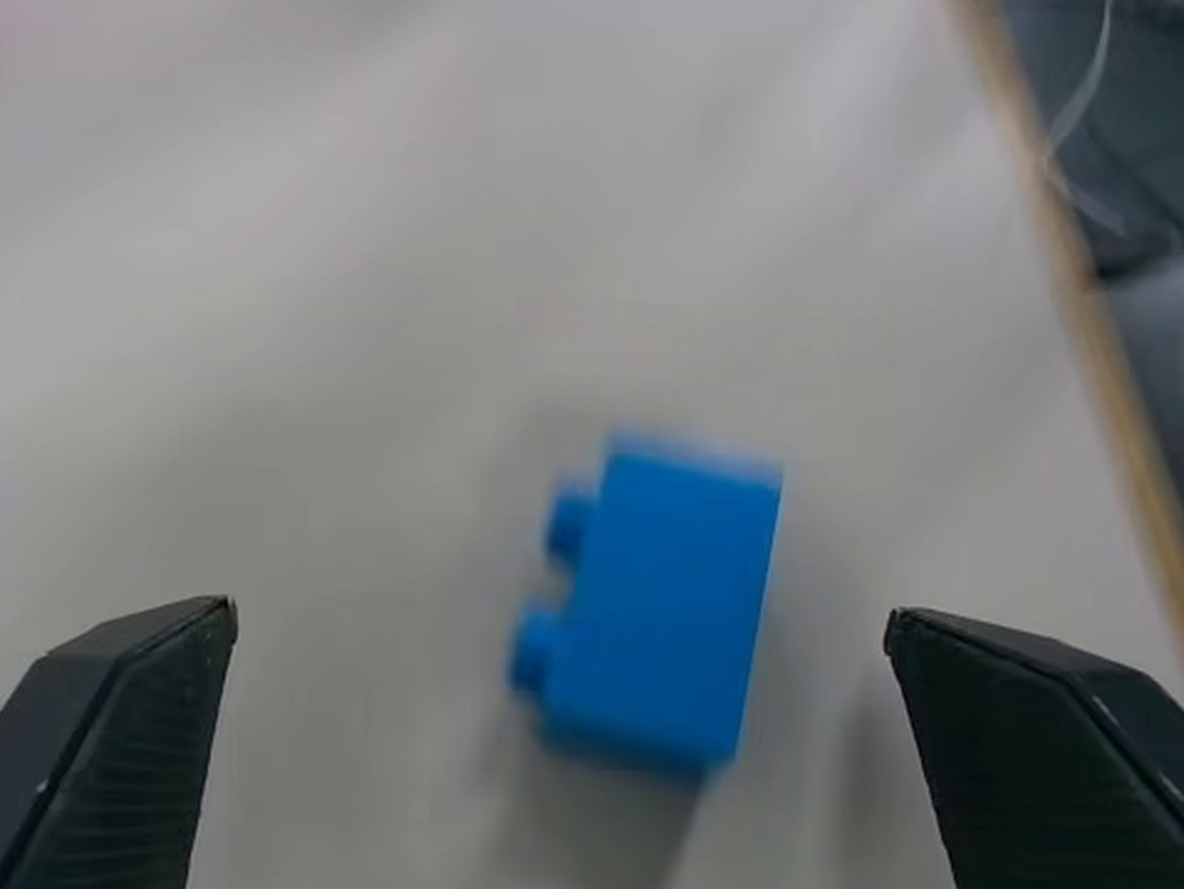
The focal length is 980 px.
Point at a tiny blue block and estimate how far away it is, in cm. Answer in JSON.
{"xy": [635, 669], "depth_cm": 9.8}
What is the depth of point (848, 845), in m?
0.099
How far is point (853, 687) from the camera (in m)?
0.103
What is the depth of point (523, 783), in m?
0.104
